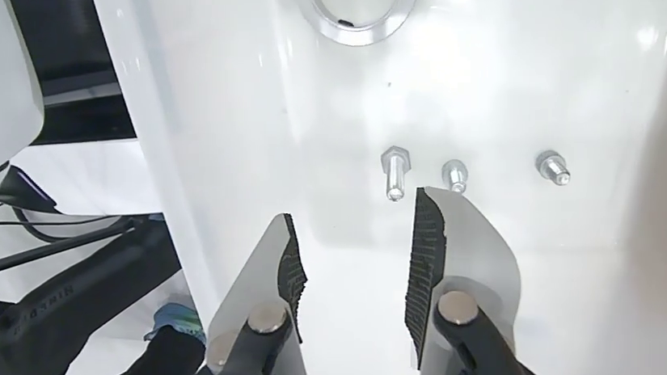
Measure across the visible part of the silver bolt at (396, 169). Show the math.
Real size ≈ 2.7 cm
Endpoints: (393, 145), (401, 199)
Apparent size = sqrt((401 - 393)^2 + (199 - 145)^2) = 55 px
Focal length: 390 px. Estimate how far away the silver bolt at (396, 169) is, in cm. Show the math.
Depth = focal length * real size / apparent size = 390 * 2.7 / 55 = 19.1 cm
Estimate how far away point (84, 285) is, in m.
0.716
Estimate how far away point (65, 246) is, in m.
0.887
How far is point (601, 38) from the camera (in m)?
0.161
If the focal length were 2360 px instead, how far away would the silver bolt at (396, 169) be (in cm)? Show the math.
Depth = focal length * real size / apparent size = 2360 * 2.7 / 55 = 115.9 cm
